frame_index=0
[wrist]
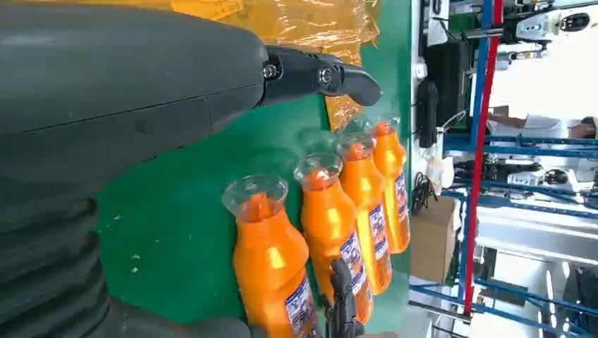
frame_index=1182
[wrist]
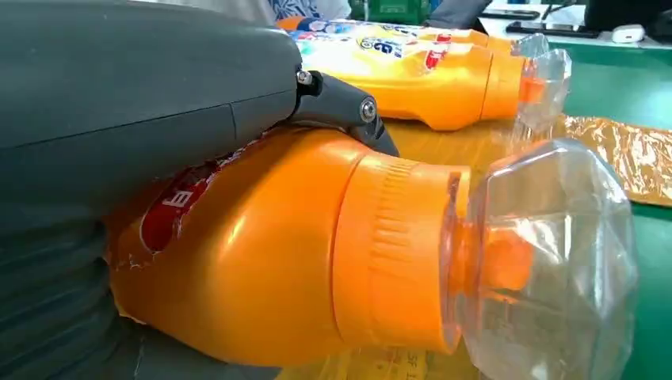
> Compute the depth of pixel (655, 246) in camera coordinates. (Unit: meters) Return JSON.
{"answer_m": 0.186}
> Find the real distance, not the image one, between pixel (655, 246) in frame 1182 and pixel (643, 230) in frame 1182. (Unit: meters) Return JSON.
{"answer_m": 0.013}
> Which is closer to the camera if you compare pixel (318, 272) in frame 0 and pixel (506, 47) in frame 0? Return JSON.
{"answer": "pixel (318, 272) in frame 0"}
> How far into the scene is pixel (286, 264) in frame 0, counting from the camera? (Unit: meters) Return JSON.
{"answer_m": 0.284}
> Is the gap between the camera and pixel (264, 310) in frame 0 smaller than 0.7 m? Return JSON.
{"answer": true}
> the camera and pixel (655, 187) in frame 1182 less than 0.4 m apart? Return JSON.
{"answer": true}
